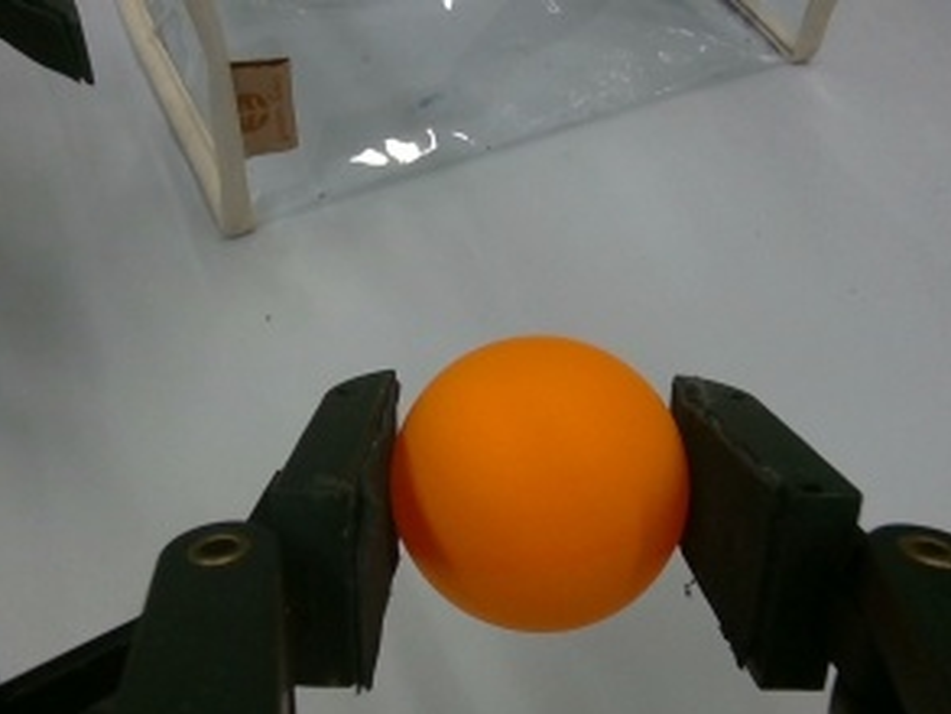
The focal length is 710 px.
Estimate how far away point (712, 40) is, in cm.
30.1
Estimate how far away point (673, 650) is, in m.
0.171
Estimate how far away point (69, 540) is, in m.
0.180
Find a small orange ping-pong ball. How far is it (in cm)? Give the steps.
Position in the image: (537, 462)
Endpoints: (434, 379), (643, 588)
Size in pixels = sqrt((643 - 434)^2 + (588 - 379)^2) = 296 px
True size: about 3.6 cm
Distance = focal length * true size / size in pixels = 710 * 3.6 / 296 = 8.6 cm
